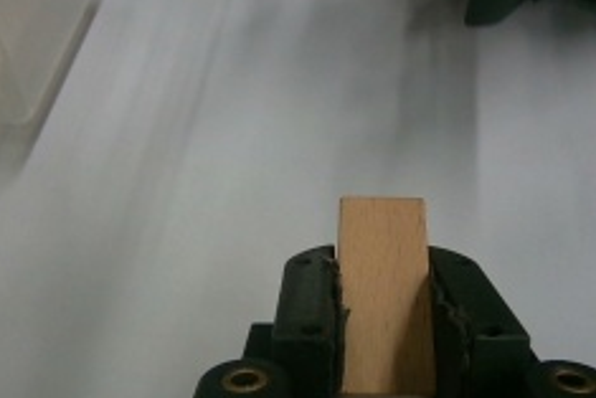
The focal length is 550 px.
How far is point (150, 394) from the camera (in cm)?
19.6
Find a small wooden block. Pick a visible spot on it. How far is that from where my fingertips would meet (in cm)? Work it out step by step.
Where the fingertips would meet: pixel (371, 313), depth: about 11.4 cm
Small wooden block: pixel (389, 371), depth: about 8.4 cm
Forward = object depth - fingertip depth = 8.4 - 11.4 = -3.0 cm
Right of the fingertips: about 0.0 cm
Down from the fingertips: about 0.7 cm
Distance = sqrt(forward^2 + right^2 + down^2) = sqrt((-3.0)^2 + 0.0^2 + 0.7^2) = 3.1 cm
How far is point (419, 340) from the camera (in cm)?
8.5
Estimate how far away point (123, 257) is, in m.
0.22
